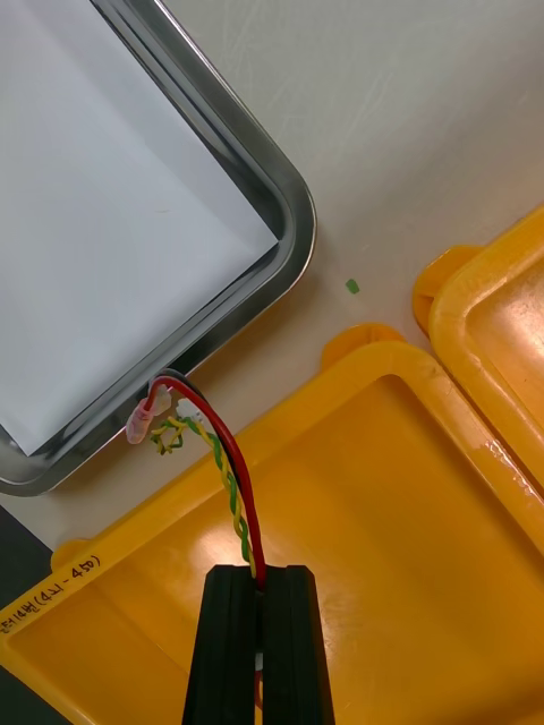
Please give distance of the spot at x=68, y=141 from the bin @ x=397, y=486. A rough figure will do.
27 cm

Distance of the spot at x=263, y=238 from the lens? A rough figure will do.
23 cm

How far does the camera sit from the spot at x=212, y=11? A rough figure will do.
21 cm

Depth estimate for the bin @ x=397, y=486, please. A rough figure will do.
28 cm

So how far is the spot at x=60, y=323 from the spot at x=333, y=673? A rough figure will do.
31 cm

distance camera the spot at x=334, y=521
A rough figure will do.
29 cm

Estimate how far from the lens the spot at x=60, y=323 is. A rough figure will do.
26 cm

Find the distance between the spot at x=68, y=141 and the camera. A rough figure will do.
23 cm

